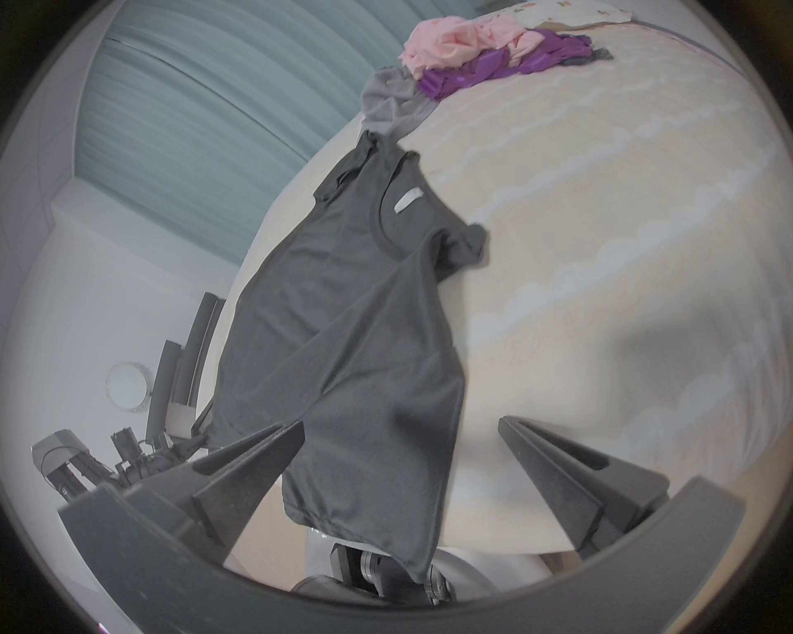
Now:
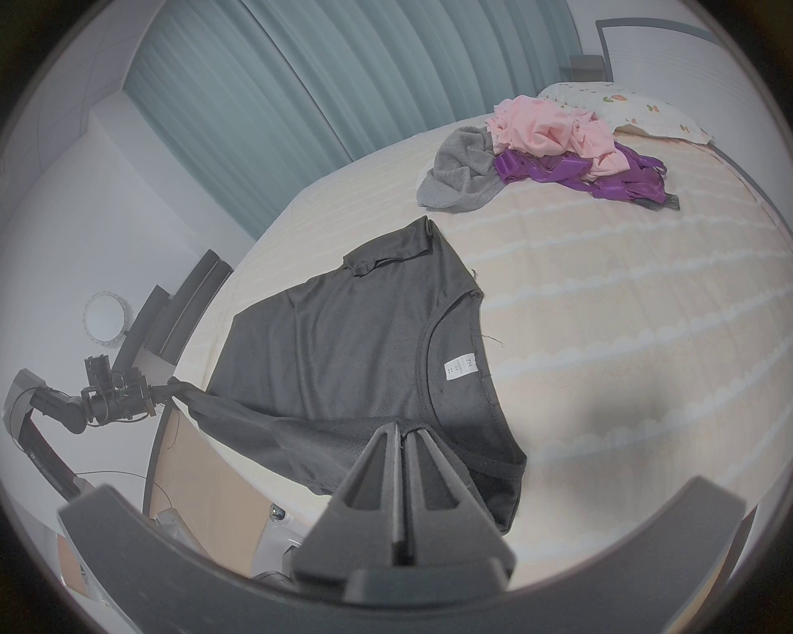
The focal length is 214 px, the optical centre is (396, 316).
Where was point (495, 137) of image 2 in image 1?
[411, 66]
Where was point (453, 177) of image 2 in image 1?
[382, 110]
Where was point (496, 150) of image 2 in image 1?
[416, 76]
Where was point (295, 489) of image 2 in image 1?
hidden
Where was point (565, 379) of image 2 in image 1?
[546, 198]
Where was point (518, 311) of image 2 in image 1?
[470, 170]
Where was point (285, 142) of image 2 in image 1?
[243, 167]
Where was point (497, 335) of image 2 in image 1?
[452, 198]
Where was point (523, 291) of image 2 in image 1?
[470, 155]
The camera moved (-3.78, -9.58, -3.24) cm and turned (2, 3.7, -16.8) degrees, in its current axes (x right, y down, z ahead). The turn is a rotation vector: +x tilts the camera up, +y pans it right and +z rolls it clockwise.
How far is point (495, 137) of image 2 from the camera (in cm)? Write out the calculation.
Same point in image 1: (411, 66)
Lens distortion: too large to triangulate
Depth by eye ~ 29.2 cm
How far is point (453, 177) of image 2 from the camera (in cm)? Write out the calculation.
Same point in image 1: (382, 110)
Lens distortion: too large to triangulate
Depth by eye ~ 32.0 cm
